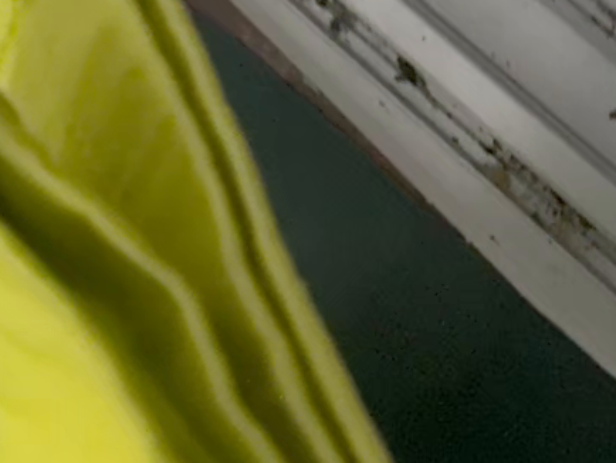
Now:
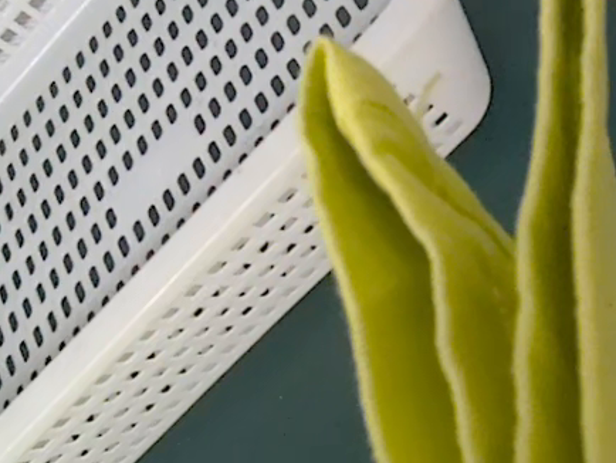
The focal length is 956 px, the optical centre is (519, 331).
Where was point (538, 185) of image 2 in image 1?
moved
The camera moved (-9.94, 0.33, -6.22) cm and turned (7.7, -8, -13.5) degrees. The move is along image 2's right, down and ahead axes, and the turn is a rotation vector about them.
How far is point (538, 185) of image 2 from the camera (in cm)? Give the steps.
Same point in image 1: it moved, so can't triangulate
Depth by eye ≈ 9.0 cm
